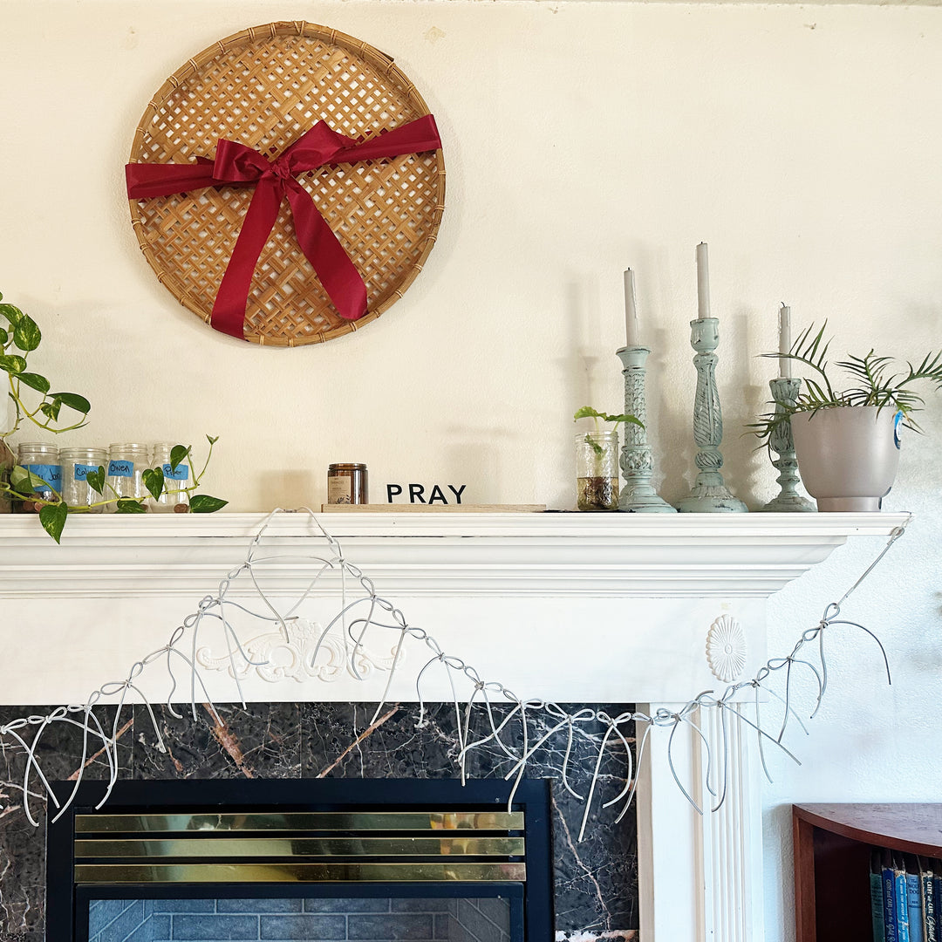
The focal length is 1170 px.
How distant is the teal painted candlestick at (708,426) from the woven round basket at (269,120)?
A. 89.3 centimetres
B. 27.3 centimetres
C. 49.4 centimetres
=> A
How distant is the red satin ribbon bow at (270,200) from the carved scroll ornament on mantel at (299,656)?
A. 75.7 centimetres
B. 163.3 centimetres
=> A
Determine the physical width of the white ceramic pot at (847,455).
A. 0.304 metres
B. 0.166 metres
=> B
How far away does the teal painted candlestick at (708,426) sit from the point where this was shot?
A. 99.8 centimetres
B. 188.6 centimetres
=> B
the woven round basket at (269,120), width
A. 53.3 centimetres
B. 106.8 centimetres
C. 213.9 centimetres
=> A
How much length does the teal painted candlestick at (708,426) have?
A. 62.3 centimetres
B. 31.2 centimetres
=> B
